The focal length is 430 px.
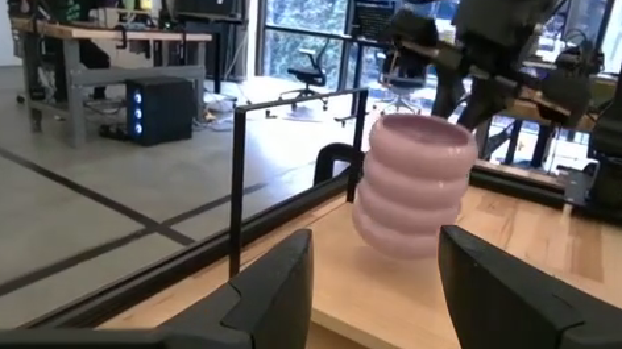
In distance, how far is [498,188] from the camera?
0.731 meters

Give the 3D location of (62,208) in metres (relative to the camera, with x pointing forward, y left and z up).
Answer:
(2.125, 1.200, -0.166)

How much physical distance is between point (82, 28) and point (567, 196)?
2659mm

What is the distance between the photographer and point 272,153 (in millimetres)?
3096

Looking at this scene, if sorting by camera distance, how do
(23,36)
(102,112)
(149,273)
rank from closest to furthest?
1. (149,273)
2. (23,36)
3. (102,112)

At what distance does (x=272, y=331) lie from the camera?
0.066 metres

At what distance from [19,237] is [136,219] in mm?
463

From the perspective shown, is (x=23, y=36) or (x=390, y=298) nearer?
(x=390, y=298)

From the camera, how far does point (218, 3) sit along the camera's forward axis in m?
3.625

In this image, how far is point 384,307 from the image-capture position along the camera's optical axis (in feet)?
1.066

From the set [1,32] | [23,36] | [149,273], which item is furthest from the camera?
[1,32]

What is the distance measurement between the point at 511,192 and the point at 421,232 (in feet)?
1.523

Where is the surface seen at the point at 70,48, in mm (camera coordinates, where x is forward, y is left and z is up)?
(2612, 1435, 758)

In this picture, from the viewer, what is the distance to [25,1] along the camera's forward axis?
8.980 feet

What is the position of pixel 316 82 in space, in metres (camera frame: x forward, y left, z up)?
(4.524, -0.069, 0.978)

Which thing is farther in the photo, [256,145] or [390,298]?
[256,145]

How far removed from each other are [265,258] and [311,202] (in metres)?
0.486

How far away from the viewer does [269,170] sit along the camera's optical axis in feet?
9.112

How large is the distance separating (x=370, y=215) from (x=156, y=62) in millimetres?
3277

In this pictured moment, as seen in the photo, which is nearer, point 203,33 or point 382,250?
point 382,250

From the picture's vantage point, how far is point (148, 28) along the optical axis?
2.855 meters

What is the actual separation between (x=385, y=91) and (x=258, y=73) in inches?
69.51

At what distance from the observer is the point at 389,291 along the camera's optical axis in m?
0.346
